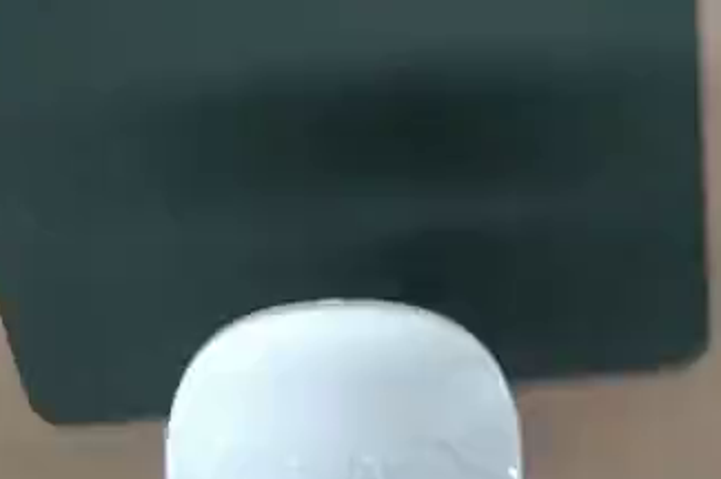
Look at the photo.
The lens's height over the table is 0.234 m.
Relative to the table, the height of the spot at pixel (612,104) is 0.000 m.
